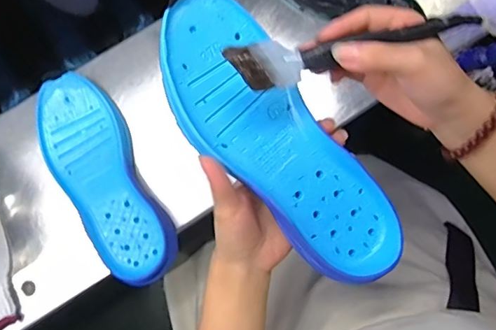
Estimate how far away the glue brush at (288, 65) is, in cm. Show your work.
Opposite edges: (225, 58), (483, 19)
True size across the view ≈ 18.0 cm
Size in the image = sqrt((483 - 225)^2 + (58 - 19)^2) = 261 px
Focal length ≈ 470 px
Depth = focal length * true size / size in the image = 470 * 18.0 / 261 = 32.4 cm
